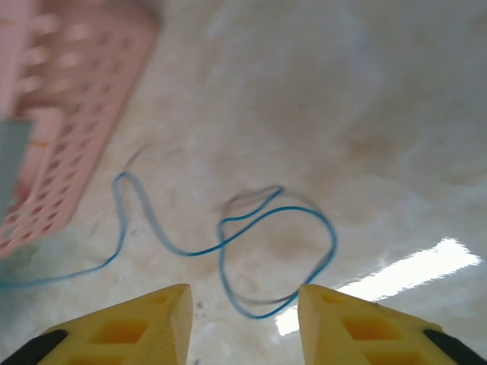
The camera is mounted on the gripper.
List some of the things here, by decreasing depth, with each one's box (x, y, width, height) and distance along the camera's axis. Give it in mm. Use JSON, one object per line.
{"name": "pink plastic basket", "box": [0, 0, 158, 258], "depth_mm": 146}
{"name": "gray object", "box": [0, 117, 32, 105], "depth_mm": 137}

